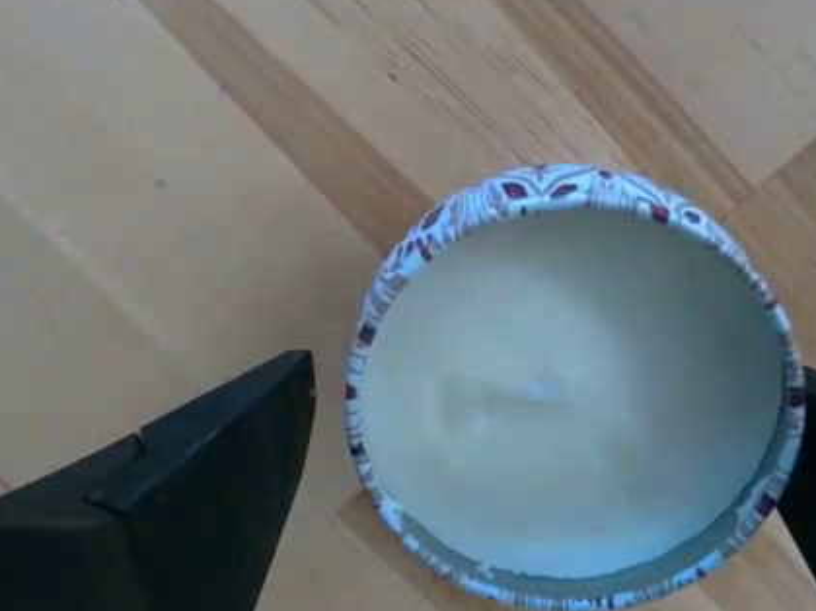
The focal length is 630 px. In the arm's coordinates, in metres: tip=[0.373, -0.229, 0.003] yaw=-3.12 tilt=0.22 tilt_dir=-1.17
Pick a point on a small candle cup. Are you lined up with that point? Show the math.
Small candle cup: pixel (575, 384)
Going straight down, the gripper lands at: (538, 371)
Offset right in the picture ≈ 0.005 m
Offset up in the picture ≈ 0.004 m
Picture right, in the arm's axes = (cos(yaw), sin(yaw)) = (cos(-3.12), sin(-3.12)) = (-1.000, -0.022)
Picture up, in the arm's axes = (-sin(yaw), cos(yaw)) = (0.022, -1.000)
Move = offset right × picture right + offset up × picture up = 0.005 × (-1.000, -0.022) + 0.004 × (0.022, -1.000) = (-0.005, -0.004) m
Target = tip + move = (0.373, -0.229) + (-0.005, -0.004) = (0.368, -0.233) m
Length of the move = √((-0.005)² + (-0.004)²) = 0.006 m
Lined up (within 0.02 m)? 0.006 < 0.02, so yes
